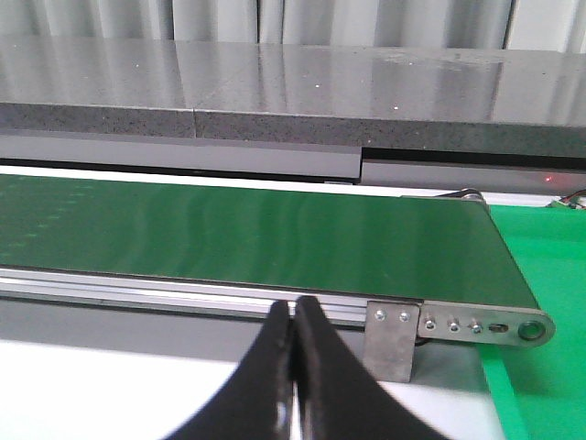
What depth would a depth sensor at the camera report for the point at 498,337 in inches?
11 in
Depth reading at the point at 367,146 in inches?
23 in
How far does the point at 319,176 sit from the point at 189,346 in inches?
13 in
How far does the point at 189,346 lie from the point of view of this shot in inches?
14 in
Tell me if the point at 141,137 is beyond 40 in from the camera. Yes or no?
no
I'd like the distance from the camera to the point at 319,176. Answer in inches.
25 in
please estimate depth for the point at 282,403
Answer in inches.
3 in
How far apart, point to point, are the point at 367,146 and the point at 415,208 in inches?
8 in
